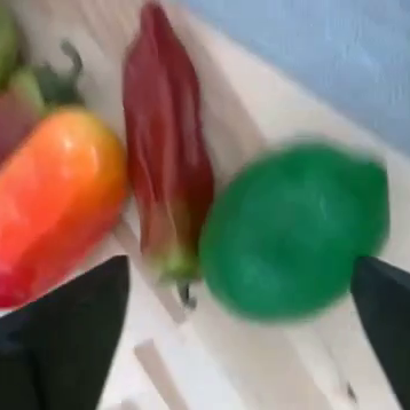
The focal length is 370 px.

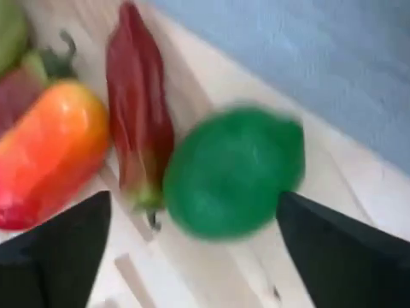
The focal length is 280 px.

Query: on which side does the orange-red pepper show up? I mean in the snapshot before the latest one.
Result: Left
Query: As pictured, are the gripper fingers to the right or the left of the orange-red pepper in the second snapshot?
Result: Right
